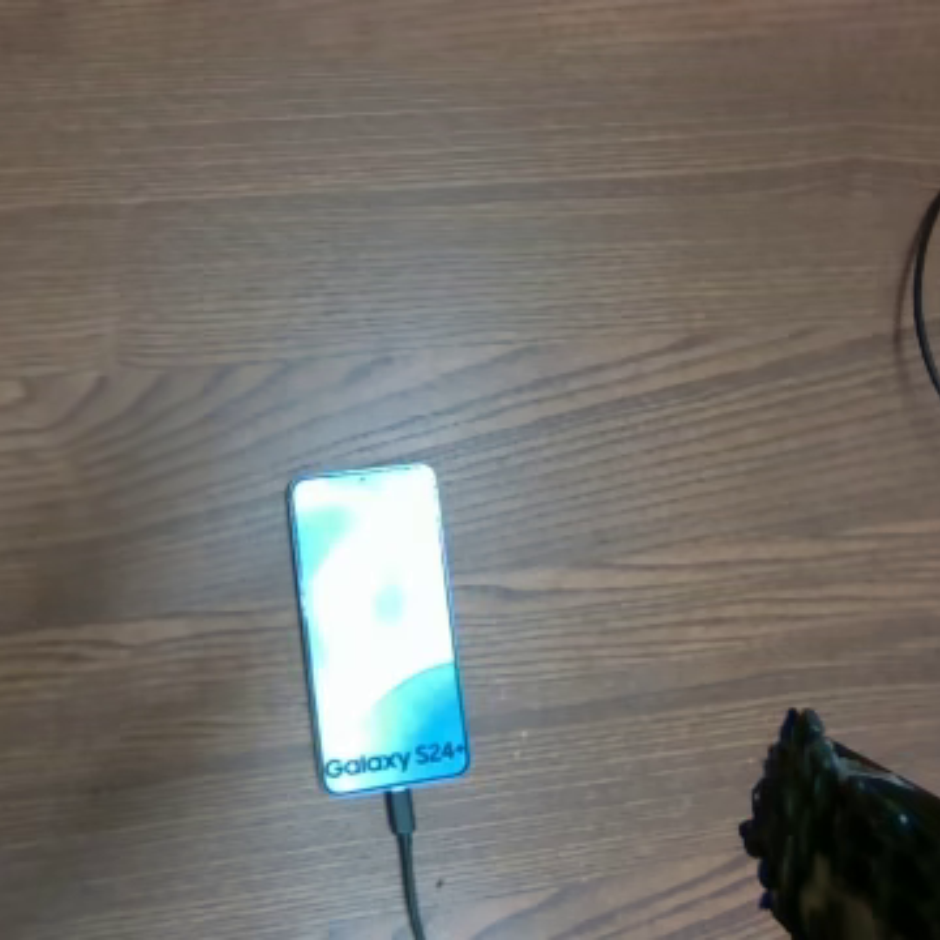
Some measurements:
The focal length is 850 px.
Q: How far past the fingertips, in the pointing direction, is the phone at 385,688?
A: 0.261 m
Q: In the left-right direction, how far is the phone at 385,688 from the fingers?
A: Right: 0.006 m
